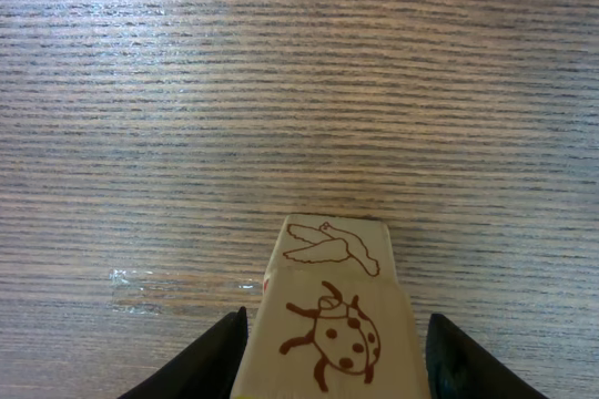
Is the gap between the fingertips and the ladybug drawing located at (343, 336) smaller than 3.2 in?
Yes.
